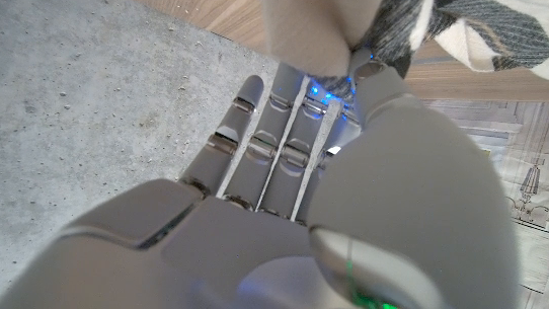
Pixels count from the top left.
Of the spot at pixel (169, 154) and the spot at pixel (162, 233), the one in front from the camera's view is the spot at pixel (162, 233).
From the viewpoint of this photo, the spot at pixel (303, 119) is twelve centimetres away.
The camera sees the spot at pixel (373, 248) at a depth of four centimetres.
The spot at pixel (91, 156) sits forty-two centimetres from the camera.
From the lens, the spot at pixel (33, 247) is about forty centimetres away.
